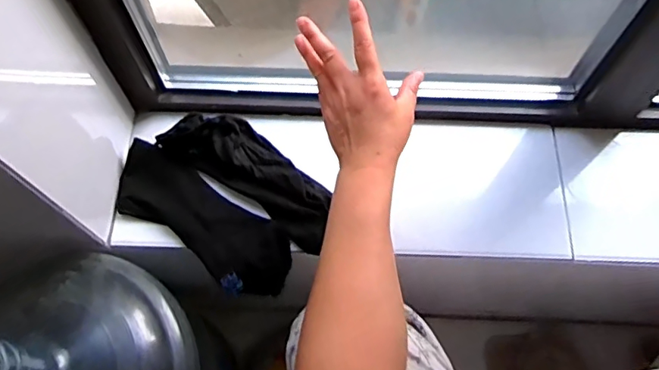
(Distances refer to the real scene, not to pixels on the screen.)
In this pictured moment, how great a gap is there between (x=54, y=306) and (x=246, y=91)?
0.318 m

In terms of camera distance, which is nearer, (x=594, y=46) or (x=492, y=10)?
(x=594, y=46)

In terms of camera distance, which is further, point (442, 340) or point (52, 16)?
point (442, 340)

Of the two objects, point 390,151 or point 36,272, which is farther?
point 36,272

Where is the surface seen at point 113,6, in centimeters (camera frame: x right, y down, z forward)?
(-20.5, -17.0, 50.0)

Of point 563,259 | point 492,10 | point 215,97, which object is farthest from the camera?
point 492,10

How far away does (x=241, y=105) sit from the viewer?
2.151 feet

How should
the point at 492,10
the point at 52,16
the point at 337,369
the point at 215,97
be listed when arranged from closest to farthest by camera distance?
the point at 337,369
the point at 52,16
the point at 215,97
the point at 492,10

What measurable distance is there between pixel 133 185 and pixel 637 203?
58.6cm

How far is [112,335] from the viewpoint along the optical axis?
1.639 ft

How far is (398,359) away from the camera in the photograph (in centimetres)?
42.3

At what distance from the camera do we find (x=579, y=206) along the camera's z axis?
0.617 metres

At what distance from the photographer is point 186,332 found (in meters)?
0.544

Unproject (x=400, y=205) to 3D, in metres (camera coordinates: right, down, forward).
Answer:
(0.083, 0.024, 0.620)

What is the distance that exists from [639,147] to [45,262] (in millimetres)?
725

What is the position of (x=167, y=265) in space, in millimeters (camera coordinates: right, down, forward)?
(-201, 100, 652)

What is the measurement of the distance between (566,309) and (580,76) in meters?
0.418

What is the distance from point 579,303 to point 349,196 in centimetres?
58.7

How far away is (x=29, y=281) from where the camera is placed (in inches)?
23.78

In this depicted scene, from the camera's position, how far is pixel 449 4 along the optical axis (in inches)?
32.96

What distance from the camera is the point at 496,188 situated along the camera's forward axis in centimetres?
63.5

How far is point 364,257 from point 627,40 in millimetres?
348

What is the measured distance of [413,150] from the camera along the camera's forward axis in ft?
2.099
